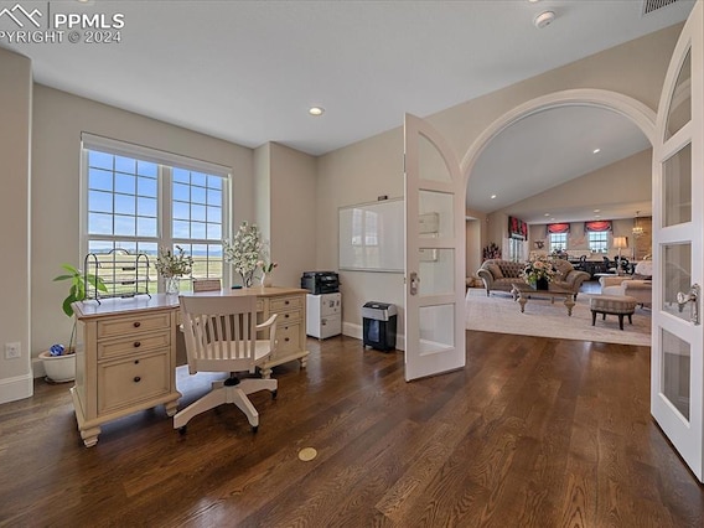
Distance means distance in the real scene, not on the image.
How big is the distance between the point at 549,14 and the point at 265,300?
119 inches

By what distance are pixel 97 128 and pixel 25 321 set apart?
6.40 feet

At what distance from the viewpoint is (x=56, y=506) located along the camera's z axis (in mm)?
1382

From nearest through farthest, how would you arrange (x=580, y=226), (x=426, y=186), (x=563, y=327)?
(x=426, y=186)
(x=563, y=327)
(x=580, y=226)

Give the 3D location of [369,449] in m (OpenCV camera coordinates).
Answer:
(0.11, 1.09, 1.71)

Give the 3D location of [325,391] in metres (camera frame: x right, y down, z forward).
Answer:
(-0.21, 1.07, 2.47)

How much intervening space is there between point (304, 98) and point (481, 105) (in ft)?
5.89

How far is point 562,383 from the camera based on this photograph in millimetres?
2474

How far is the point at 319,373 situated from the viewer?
2850 millimetres

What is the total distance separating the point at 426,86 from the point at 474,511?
3.16 meters

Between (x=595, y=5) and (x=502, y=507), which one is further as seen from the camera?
(x=595, y=5)

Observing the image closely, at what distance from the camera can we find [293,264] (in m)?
4.37

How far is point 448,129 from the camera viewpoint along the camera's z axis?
3117mm

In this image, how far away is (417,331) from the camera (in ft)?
8.57

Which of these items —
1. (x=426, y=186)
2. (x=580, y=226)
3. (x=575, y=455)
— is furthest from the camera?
(x=580, y=226)

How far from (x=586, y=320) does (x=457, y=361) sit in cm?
345

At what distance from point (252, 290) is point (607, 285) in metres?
7.31

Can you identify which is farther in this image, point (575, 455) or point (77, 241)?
point (77, 241)

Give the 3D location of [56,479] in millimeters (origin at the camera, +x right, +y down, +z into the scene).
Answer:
(-1485, 1087, 1555)

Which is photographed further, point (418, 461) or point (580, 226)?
point (580, 226)

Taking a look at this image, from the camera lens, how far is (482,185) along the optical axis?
23.7 feet

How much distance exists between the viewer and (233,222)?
4196mm

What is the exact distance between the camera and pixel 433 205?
9.15 feet
